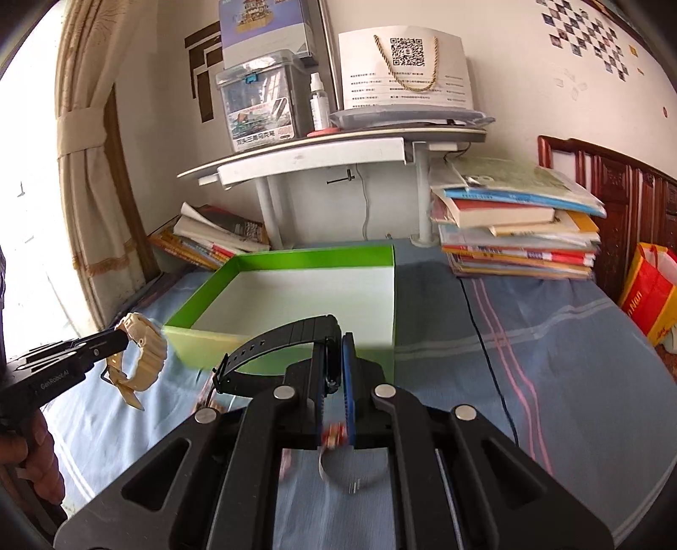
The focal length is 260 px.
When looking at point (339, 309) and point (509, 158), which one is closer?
point (339, 309)

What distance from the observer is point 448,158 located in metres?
0.432

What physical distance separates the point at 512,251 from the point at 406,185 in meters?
0.282

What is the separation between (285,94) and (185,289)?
0.438 metres

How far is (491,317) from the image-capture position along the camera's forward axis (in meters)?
0.301

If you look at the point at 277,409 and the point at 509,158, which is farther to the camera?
the point at 509,158

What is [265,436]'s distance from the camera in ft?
0.174

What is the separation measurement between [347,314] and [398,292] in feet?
0.290

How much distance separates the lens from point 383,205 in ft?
1.913

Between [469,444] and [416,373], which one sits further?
[416,373]

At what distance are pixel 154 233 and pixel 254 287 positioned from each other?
0.358m

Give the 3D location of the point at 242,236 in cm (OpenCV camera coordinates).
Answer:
(-20.2, -8.5, 54.1)

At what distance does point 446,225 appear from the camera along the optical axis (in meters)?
0.376

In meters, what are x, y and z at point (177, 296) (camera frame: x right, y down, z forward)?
(-0.331, 0.045, 0.477)

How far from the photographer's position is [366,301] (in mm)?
375

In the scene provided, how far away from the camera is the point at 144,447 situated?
18.3 cm

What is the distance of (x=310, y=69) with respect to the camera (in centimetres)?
42.0

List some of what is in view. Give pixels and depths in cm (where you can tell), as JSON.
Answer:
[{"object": "open green cardboard box", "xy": [295, 258], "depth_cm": 41.2}, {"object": "window", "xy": [25, 203]}]
